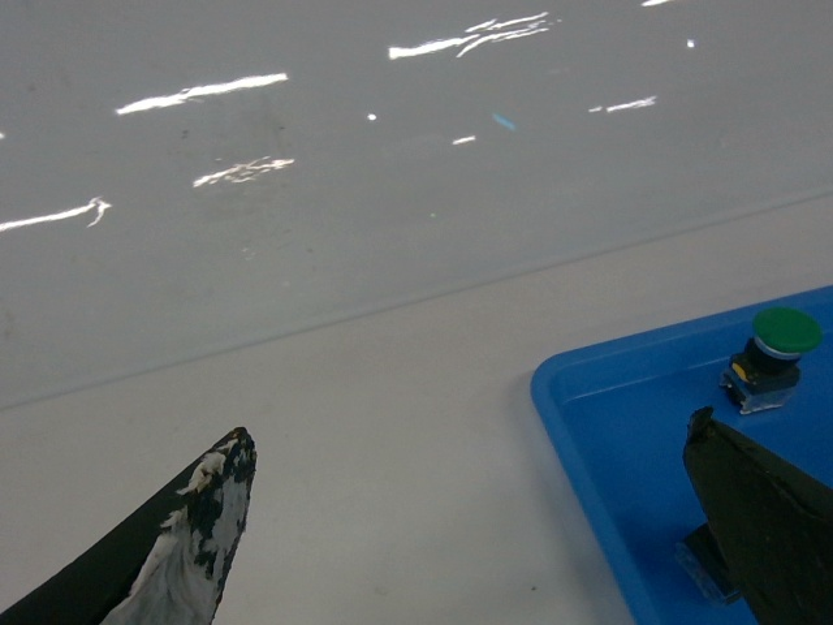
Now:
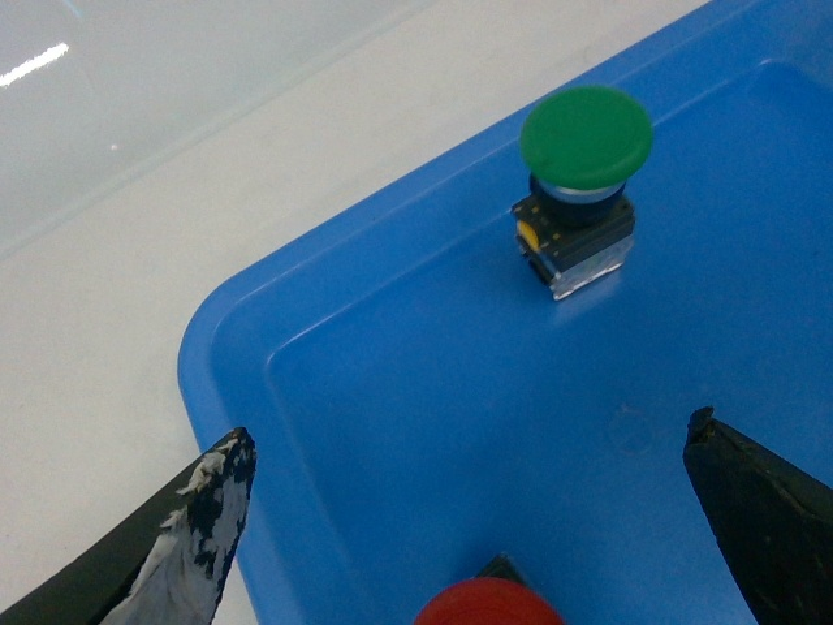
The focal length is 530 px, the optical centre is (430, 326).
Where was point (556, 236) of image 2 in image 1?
[756, 374]
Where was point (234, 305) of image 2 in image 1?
[562, 367]
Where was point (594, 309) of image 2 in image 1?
[763, 424]
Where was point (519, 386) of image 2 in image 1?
hidden
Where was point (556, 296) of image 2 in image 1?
[741, 411]
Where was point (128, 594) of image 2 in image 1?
on the gripper
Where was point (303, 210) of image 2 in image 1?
[580, 332]
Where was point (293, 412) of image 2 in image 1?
[576, 434]
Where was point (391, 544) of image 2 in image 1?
[636, 513]
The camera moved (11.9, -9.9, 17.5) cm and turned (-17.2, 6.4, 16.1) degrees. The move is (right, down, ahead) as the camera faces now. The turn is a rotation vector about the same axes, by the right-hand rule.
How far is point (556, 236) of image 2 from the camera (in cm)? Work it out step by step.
Match in image 1: (756, 374)
Lens distortion: small
Without the rotation = (756, 374) rotated by (17.2, -6.4, -16.1) degrees = (670, 133)
Shift in x = 670 - 556 = 114 px
Pixels from centre = 670 - 430 = 240 px
Depth = (focal length · move right - pixels from centre · move ahead) / shift = (530 · 11.9 - 240 · 17.5) / 114 = (6307 - 4200) / 114 = 2107 / 114 = 18.5 cm
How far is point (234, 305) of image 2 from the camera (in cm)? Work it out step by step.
Match in image 1: (562, 367)
Lens distortion: small
Without the rotation = (562, 367) rotated by (17.2, -6.4, -16.1) degrees = (488, 178)
Shift in x = 488 - 234 = 254 px
Pixels from centre = 488 - 430 = 58 px
Depth = (focal length · move right - pixels from centre · move ahead) / shift = (530 · 11.9 - 58 · 17.5) / 254 = (6307 - 1015) / 254 = 5292 / 254 = 20.8 cm
